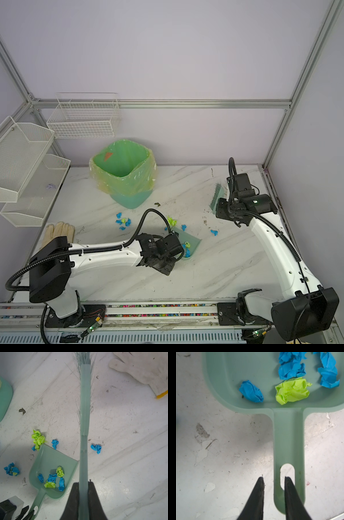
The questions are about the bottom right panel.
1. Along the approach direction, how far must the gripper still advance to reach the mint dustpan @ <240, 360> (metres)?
Approximately 0.068 metres.
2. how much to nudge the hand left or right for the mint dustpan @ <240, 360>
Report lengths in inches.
It comes to 1.4 inches left.
